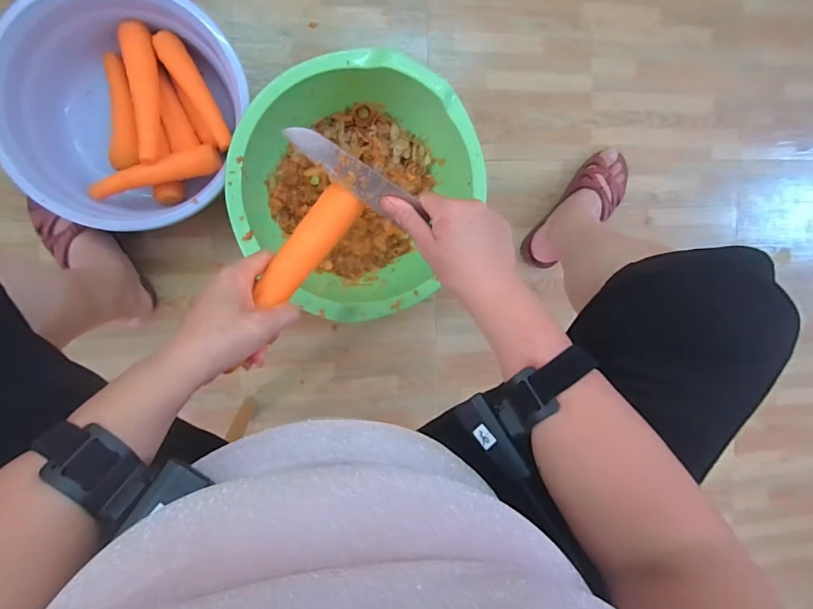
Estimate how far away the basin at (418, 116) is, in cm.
63.0
